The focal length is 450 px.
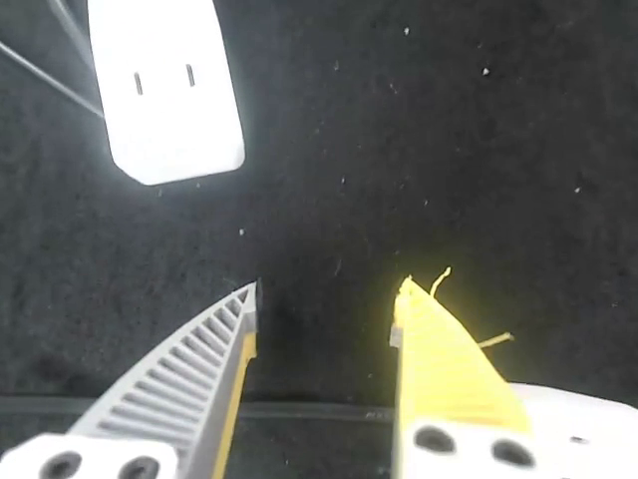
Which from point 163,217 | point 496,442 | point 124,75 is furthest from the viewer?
point 163,217

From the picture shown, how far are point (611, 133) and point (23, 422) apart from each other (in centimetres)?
19.5

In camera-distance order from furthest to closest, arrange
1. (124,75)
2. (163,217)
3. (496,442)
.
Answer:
(163,217)
(124,75)
(496,442)

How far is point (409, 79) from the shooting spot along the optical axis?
0.14 m

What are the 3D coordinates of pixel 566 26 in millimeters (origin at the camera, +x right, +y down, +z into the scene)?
(81, -65, 143)

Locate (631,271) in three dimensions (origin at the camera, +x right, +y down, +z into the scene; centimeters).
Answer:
(10.5, 1.3, 14.8)

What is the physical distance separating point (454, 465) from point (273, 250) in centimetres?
7.6

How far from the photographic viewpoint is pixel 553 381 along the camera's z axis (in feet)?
0.48

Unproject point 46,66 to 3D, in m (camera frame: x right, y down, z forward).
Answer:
(-0.070, -0.045, 0.123)

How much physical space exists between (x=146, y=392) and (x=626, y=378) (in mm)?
149

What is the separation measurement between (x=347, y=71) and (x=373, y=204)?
40 mm

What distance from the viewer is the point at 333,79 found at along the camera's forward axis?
0.13 meters

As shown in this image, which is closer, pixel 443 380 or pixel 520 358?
pixel 443 380

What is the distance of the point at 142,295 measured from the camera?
127mm

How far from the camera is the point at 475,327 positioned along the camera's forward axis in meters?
0.14

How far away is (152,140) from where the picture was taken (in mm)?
106

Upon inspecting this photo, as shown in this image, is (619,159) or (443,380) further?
(619,159)

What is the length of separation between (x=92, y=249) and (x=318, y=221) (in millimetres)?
63

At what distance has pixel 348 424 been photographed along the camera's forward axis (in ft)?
0.45

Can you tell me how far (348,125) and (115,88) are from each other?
63 millimetres

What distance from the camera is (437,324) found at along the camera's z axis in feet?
0.34

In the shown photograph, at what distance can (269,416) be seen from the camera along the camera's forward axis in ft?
0.44

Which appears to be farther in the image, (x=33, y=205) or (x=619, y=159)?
(x=619, y=159)
